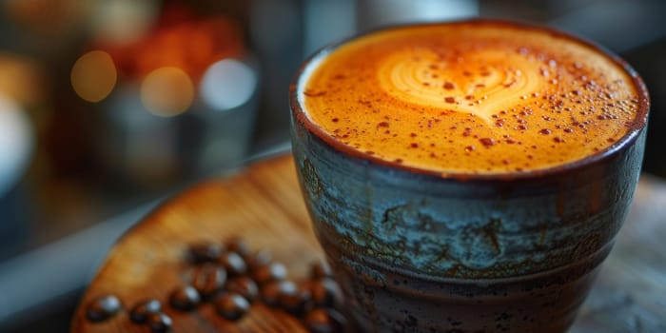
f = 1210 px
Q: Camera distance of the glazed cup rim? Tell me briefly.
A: Roughly 0.269 m.
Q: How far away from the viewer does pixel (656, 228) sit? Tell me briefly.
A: 0.375 m or so.
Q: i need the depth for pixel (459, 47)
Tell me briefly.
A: That's 0.338 m.
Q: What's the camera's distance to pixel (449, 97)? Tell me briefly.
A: The camera is 0.306 m from pixel (449, 97).
